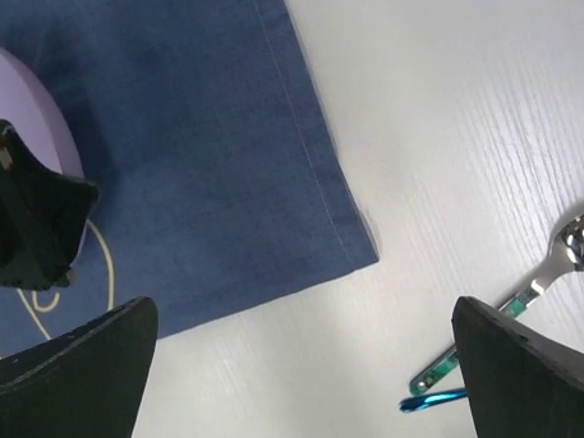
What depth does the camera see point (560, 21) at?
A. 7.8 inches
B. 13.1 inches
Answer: B. 13.1 inches
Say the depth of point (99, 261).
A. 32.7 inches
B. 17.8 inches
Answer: B. 17.8 inches
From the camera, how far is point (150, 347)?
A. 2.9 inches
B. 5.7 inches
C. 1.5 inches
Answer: B. 5.7 inches
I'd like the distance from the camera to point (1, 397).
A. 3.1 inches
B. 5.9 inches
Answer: A. 3.1 inches
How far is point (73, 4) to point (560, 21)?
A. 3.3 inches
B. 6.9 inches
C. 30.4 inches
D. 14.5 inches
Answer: D. 14.5 inches
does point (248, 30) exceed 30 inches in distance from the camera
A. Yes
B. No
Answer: B. No
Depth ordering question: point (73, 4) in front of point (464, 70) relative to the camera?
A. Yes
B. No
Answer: B. No
